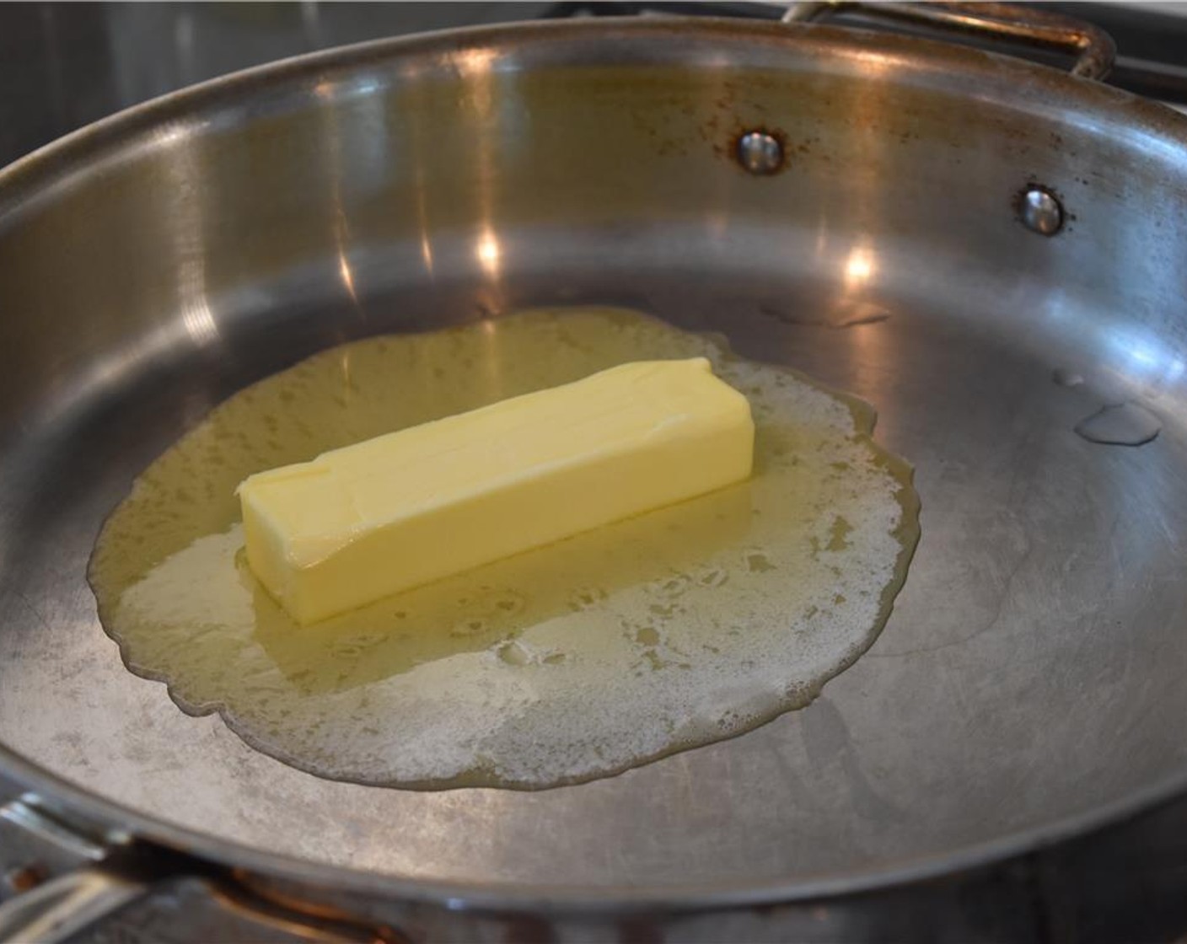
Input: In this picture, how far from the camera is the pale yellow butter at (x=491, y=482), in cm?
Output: 54.8cm.
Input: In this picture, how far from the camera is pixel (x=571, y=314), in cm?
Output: 64.8cm.
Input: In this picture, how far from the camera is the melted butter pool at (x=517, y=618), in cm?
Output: 54.4cm.
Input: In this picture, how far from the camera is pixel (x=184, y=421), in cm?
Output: 60.7cm.
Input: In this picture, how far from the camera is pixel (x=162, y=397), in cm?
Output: 61.5cm.
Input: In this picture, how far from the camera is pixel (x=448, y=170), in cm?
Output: 66.5cm.
